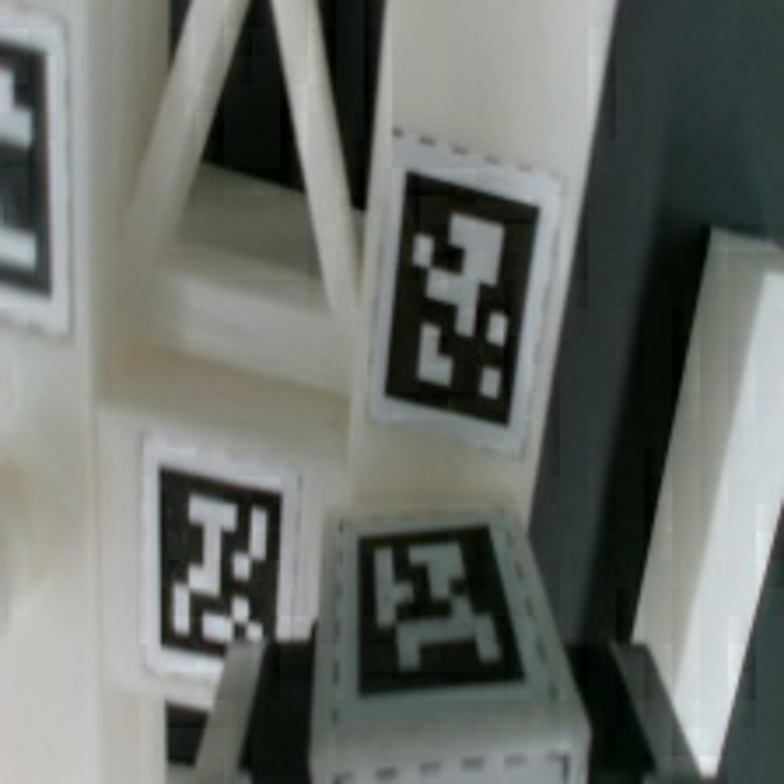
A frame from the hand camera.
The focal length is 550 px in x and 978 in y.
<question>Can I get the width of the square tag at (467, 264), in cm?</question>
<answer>approximately 2.6 cm</answer>
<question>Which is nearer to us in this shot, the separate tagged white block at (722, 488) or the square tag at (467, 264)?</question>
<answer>the square tag</answer>
